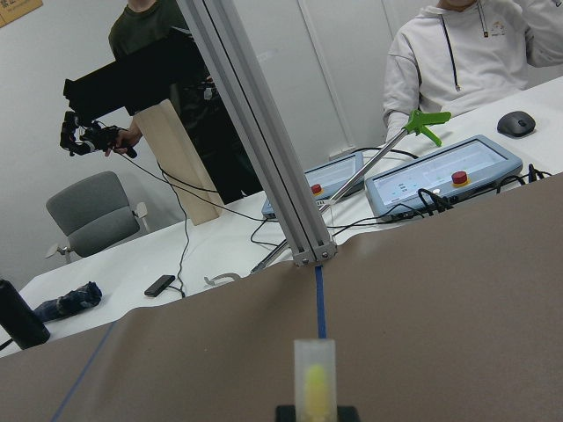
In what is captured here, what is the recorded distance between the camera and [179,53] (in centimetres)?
110.9

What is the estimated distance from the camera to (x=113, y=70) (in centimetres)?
114.2

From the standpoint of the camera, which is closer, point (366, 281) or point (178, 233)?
point (366, 281)

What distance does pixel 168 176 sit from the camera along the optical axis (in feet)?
4.171

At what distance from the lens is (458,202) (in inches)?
32.14

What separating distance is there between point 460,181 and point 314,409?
765mm

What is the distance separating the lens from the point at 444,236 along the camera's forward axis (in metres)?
0.570

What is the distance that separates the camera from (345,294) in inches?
21.58

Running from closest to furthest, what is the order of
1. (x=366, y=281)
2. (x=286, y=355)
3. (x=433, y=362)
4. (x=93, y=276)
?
(x=433, y=362), (x=286, y=355), (x=366, y=281), (x=93, y=276)

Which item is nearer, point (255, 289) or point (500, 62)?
point (255, 289)

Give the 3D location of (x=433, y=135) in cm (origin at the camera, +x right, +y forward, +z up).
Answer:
(41.7, 111.6, 20.2)

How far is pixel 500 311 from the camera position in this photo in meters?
0.422

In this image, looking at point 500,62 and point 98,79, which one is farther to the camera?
point 500,62

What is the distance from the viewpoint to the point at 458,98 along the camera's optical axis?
1460 millimetres

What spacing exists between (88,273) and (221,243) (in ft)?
1.761

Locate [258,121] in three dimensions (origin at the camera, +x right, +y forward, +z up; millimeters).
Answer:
(-32, 546, 118)

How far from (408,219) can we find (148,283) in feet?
2.296

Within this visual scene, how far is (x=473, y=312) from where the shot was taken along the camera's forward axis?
0.435 m

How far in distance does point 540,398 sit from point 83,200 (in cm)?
258.5

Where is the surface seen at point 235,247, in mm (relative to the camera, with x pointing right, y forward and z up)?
(-123, 1075, -101)

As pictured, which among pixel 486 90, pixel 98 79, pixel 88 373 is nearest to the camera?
pixel 88 373

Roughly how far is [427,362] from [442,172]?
590mm

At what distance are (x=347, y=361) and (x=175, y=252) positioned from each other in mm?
856
